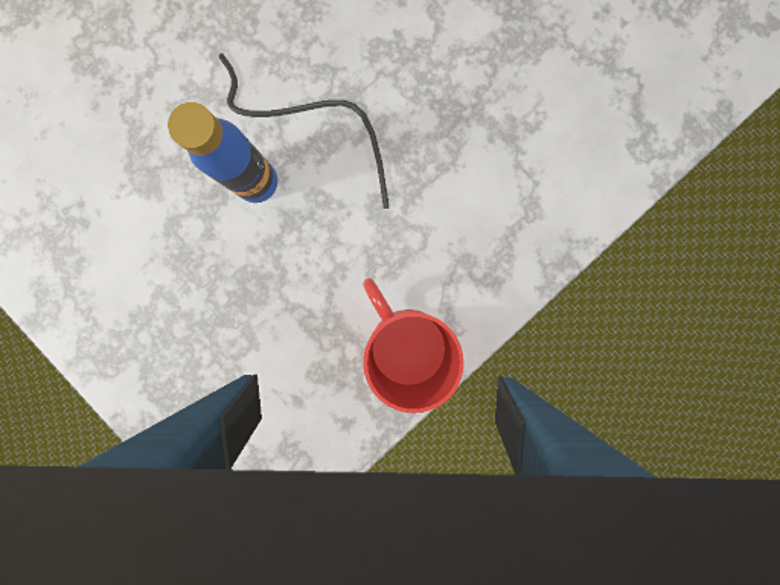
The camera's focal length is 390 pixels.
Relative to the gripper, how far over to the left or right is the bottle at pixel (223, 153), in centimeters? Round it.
left: 12 centimeters
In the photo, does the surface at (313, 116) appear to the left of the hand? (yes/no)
yes
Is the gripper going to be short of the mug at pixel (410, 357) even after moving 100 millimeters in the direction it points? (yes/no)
yes
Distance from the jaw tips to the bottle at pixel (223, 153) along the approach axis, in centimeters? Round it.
16 centimeters
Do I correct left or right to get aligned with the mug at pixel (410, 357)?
right
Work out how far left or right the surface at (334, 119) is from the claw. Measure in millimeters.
left: 58 millimeters
